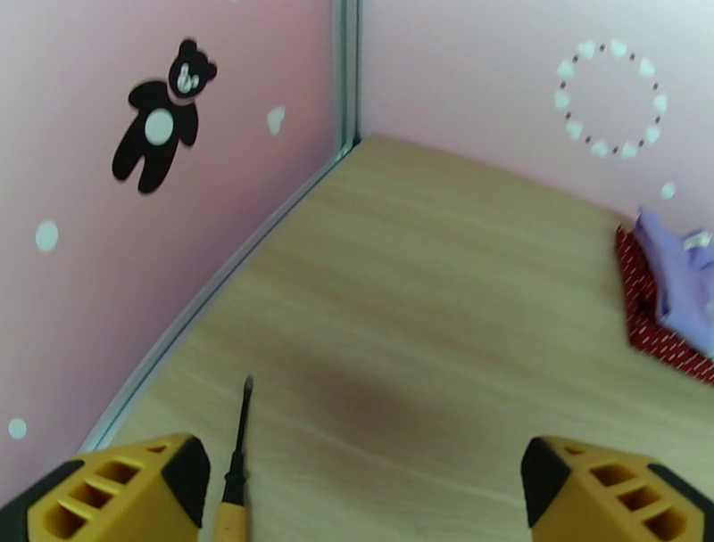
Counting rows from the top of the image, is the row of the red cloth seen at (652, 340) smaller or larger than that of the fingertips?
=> Smaller.
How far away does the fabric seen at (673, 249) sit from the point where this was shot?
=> 30.2 cm.
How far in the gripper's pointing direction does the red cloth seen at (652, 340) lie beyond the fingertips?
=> 15.5 cm.
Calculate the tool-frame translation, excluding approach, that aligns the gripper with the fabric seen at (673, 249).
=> 35.1 cm right, 2.4 cm down.
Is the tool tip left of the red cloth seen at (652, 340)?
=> Yep.
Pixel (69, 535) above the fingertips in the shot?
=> Nope.
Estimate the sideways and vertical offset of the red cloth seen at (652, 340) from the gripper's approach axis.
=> 28.3 cm right, 9.3 cm down.
